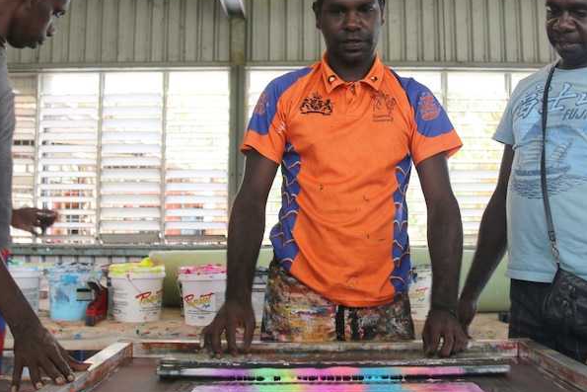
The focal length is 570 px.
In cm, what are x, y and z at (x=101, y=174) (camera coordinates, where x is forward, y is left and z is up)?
(565, 190, 22)

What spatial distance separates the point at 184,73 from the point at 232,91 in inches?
21.4

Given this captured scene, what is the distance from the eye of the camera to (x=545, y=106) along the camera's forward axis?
1532 mm

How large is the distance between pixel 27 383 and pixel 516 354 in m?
1.02

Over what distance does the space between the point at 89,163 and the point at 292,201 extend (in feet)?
15.2

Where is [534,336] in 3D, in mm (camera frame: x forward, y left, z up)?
(1475, -631, -367)

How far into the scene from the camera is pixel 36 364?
1003mm

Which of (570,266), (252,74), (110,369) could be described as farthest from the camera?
(252,74)

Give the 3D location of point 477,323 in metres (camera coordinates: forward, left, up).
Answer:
(2.82, -0.92, -0.64)

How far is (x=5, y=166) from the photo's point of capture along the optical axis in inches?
54.3

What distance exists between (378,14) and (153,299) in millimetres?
1879

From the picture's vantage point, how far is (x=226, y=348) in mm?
1290

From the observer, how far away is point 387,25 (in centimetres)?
565

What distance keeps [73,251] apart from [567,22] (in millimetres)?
4951

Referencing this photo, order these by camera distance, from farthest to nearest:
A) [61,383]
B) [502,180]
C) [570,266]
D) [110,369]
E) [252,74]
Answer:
1. [252,74]
2. [502,180]
3. [570,266]
4. [110,369]
5. [61,383]

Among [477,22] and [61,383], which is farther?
[477,22]

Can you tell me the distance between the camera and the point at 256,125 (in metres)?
1.55

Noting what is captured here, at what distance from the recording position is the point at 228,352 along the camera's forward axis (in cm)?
127

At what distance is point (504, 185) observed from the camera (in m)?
1.74

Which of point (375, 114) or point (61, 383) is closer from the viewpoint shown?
point (61, 383)

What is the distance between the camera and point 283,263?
1.49m

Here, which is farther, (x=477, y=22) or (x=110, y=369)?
(x=477, y=22)

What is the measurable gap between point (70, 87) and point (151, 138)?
104cm
